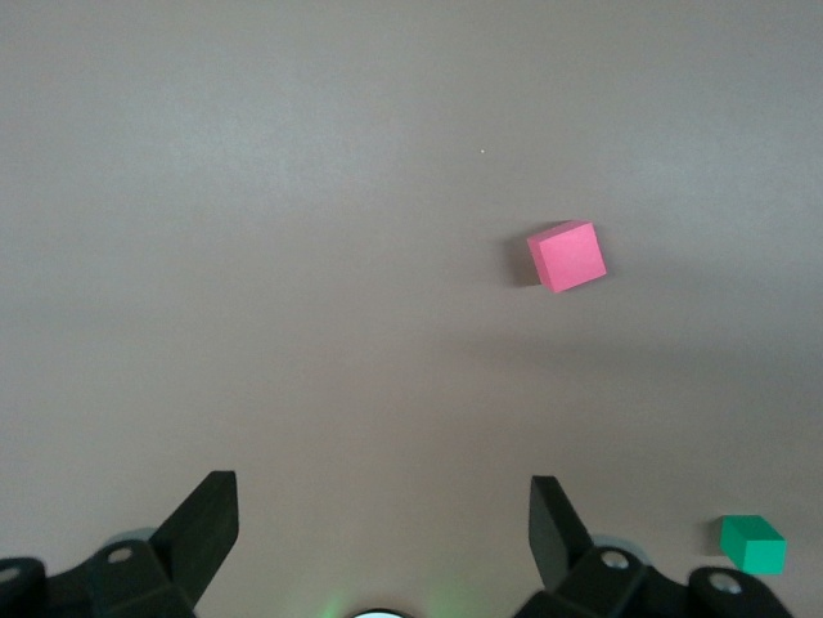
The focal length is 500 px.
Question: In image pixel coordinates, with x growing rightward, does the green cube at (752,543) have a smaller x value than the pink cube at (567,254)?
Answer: No

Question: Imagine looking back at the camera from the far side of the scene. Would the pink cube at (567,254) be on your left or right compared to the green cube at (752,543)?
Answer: Right

